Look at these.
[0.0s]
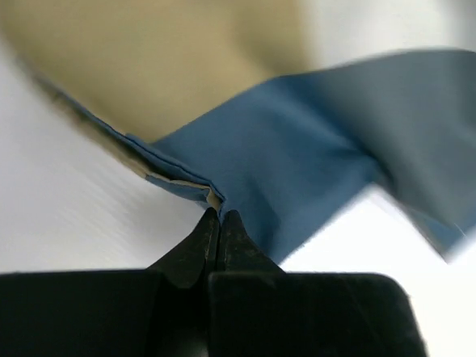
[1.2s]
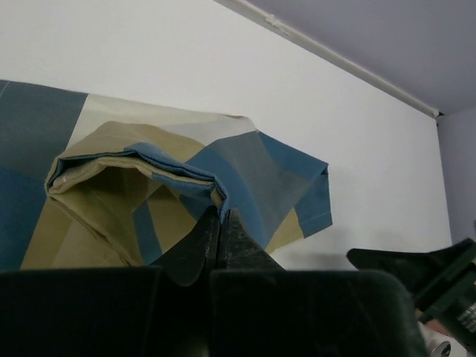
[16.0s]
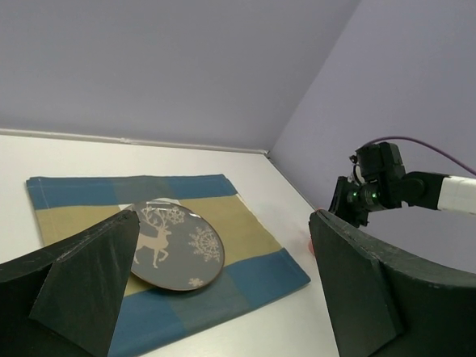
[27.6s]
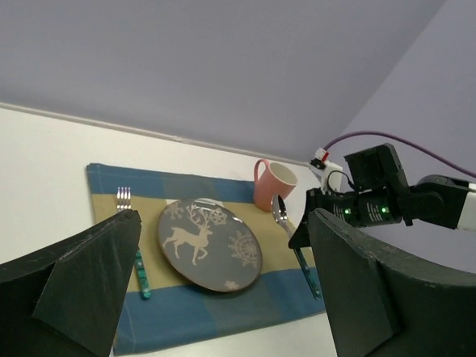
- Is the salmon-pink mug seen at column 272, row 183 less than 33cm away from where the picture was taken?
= no
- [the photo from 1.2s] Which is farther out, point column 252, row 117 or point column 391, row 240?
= point column 391, row 240
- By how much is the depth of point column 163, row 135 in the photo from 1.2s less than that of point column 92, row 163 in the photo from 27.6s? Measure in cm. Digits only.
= 29.5
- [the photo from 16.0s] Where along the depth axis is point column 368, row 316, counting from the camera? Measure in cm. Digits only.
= 8.6
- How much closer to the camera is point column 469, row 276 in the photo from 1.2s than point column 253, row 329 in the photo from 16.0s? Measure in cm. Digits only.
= 21.9
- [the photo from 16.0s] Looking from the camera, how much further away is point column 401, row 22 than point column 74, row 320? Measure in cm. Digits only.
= 73.7
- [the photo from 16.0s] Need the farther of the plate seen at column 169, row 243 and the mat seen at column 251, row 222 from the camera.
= mat
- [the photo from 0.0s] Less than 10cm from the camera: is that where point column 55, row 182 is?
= no
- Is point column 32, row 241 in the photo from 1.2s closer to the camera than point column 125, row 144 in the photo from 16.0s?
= yes
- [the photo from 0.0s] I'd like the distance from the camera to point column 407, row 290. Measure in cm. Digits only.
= 19.8
